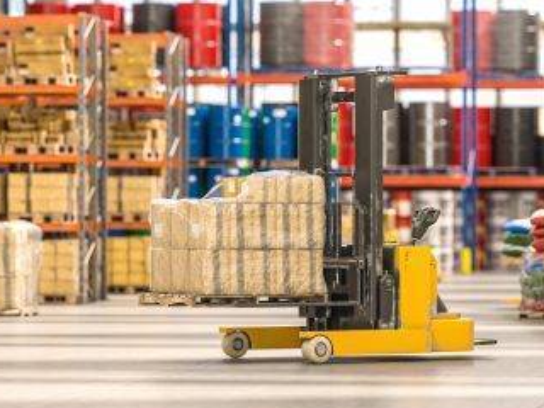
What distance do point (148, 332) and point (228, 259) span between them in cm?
495

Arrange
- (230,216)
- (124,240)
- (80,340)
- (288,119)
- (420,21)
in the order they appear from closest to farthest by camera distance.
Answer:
(230,216), (80,340), (124,240), (288,119), (420,21)

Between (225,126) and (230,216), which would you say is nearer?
(230,216)

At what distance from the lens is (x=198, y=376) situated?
14.7 meters

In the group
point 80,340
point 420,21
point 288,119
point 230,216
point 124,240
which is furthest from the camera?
point 420,21

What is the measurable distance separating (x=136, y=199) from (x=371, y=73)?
12459 millimetres

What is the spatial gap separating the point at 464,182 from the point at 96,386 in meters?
22.2

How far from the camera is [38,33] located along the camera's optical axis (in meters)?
27.4

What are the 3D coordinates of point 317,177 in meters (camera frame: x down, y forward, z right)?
(-0.18, 15.71, 0.31)

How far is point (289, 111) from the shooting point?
34.1 meters

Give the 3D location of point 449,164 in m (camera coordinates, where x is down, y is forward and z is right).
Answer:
(-0.63, 35.99, 2.80)

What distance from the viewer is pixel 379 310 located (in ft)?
52.5

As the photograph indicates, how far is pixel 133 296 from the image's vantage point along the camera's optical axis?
2843 cm

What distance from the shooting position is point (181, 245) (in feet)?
51.5

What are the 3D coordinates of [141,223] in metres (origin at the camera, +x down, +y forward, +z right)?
(0.24, 28.21, -1.61)

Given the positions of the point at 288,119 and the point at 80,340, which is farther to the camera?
the point at 288,119

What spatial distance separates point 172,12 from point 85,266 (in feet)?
36.3

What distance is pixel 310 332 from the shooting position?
15.9m

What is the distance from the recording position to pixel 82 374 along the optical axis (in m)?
14.8

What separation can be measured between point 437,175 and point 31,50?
11008mm

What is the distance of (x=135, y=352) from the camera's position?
17.3 meters

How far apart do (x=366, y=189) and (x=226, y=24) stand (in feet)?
67.4

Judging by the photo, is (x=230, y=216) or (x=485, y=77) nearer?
(x=230, y=216)
